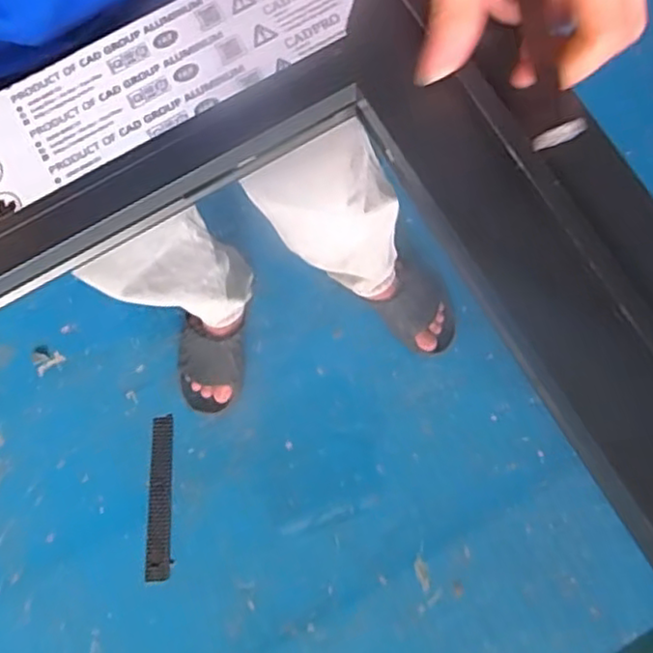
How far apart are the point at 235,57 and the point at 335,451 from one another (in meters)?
0.92

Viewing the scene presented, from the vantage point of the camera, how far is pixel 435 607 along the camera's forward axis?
110.9 centimetres

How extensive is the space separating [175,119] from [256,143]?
0.131 feet

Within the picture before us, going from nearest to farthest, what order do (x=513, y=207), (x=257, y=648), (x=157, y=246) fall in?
(x=513, y=207)
(x=157, y=246)
(x=257, y=648)

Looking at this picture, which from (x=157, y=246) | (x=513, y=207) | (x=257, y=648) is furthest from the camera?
(x=257, y=648)

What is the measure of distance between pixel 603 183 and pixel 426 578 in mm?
953

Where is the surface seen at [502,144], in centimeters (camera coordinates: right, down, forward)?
(8.2, -8.4, 31.0)

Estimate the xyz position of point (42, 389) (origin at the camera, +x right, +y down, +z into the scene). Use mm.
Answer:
(-504, 112, 1188)

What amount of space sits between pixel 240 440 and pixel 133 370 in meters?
0.23

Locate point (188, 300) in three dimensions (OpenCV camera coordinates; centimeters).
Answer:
(-18.5, -3.4, 89.6)

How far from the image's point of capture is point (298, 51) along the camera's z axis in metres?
0.33

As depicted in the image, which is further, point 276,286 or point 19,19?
point 276,286

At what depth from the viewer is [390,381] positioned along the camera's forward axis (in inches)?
46.88

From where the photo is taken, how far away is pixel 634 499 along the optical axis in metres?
0.28

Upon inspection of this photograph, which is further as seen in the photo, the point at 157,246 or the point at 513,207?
the point at 157,246

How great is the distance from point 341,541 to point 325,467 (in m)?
0.13

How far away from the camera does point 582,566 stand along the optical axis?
1094 mm

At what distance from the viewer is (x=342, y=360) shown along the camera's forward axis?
3.934 ft

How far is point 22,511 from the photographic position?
116.3cm

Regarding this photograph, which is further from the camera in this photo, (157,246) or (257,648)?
(257,648)

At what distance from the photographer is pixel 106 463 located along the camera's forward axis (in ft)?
3.79

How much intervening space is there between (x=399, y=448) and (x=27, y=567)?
668 mm

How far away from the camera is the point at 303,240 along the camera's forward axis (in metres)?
0.92
